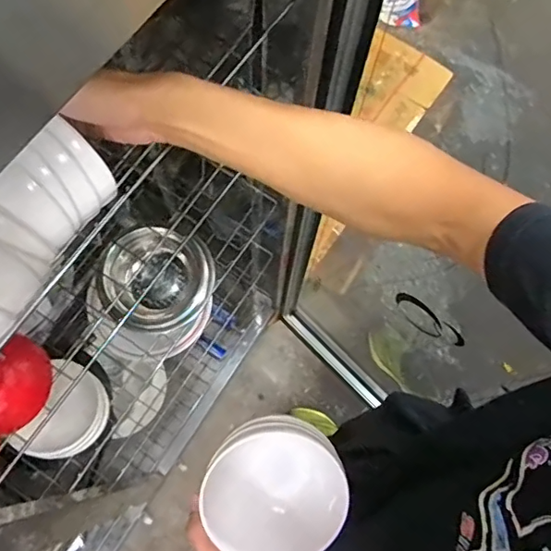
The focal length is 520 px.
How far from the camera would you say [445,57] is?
1953 millimetres

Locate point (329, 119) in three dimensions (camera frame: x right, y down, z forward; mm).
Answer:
(39, -113, 378)

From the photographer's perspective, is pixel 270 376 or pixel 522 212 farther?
pixel 270 376

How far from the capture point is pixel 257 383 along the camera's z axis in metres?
1.570

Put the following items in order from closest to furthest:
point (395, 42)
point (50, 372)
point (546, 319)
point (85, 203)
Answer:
point (546, 319)
point (85, 203)
point (50, 372)
point (395, 42)

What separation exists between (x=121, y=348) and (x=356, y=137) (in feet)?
2.484

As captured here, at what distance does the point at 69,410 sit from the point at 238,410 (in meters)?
0.860

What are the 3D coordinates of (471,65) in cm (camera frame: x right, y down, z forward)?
(72.2, -77.3, 190.9)

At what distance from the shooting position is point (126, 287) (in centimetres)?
76.3

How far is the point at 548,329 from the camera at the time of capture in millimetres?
336

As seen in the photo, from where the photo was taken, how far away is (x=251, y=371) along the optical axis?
156.4cm

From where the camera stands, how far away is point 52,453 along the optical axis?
0.662 meters

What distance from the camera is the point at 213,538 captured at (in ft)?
1.400

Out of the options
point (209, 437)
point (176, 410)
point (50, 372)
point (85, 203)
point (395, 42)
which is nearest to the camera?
point (85, 203)

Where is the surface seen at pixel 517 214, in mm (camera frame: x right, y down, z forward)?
(169, -42, 363)

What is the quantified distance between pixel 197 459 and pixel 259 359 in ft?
1.088

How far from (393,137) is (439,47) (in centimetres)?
180.7

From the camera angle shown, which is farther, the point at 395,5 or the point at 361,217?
the point at 395,5

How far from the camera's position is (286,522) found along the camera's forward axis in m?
0.454

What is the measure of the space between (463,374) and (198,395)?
0.842 meters

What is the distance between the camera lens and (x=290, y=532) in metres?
0.451

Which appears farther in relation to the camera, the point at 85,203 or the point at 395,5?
the point at 395,5

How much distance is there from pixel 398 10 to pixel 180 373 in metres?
1.487
